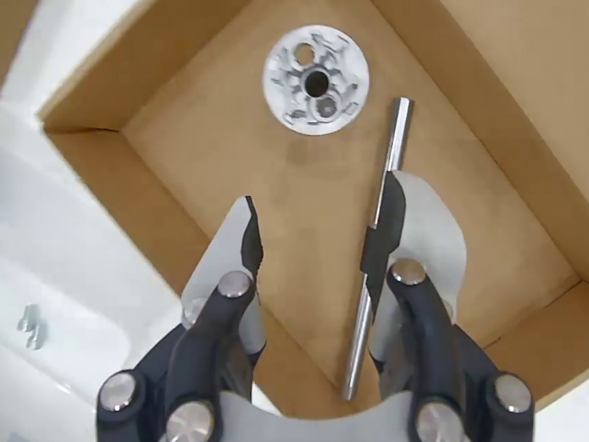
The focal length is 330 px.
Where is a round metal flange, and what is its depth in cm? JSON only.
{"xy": [314, 78], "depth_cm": 17.9}
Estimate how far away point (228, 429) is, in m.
0.06
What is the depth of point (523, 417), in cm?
6.3
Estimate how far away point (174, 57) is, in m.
0.23
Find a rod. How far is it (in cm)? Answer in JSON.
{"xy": [400, 114], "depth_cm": 21.8}
